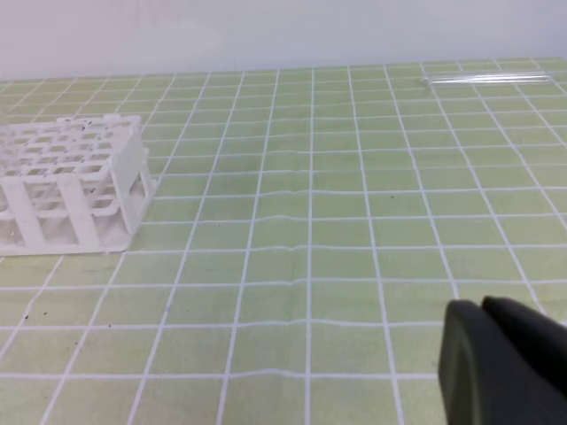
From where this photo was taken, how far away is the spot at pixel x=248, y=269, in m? 0.384 metres
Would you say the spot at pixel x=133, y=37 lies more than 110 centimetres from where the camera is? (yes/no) No
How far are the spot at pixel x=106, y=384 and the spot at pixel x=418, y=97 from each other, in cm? 47.7 centimetres
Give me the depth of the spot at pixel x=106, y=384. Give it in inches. 12.1 inches
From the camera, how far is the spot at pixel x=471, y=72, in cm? 68.2 centimetres
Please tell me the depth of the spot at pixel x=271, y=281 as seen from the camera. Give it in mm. 372 millimetres
